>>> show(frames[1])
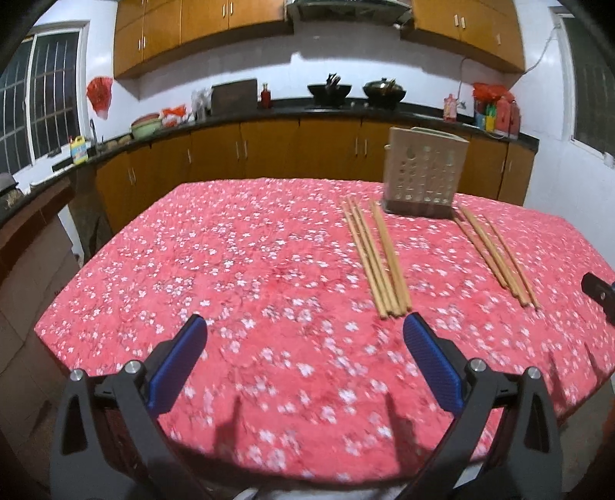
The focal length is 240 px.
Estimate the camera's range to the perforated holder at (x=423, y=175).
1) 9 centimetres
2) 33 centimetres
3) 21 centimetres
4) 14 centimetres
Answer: 2)
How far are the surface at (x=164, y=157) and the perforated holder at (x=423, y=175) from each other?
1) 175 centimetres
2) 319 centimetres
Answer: 1)
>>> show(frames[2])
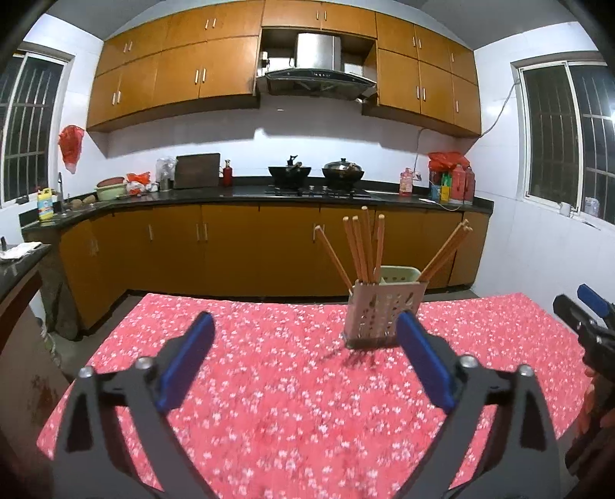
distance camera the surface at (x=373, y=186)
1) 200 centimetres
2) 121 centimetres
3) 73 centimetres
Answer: 1)
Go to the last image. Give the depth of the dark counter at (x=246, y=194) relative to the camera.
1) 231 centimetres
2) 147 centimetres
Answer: 2)
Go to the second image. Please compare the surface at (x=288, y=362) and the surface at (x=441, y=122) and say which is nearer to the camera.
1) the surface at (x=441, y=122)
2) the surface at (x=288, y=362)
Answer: 2)
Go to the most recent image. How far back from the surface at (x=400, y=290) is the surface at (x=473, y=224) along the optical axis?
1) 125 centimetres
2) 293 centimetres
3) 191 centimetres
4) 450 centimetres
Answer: 1)
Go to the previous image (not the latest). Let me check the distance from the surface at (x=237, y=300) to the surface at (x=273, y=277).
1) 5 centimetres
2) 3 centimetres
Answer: 1)
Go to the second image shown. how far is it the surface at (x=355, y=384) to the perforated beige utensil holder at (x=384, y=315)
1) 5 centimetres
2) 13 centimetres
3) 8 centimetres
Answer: 2)
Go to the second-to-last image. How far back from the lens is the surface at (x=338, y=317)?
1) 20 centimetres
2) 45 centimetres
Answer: 1)
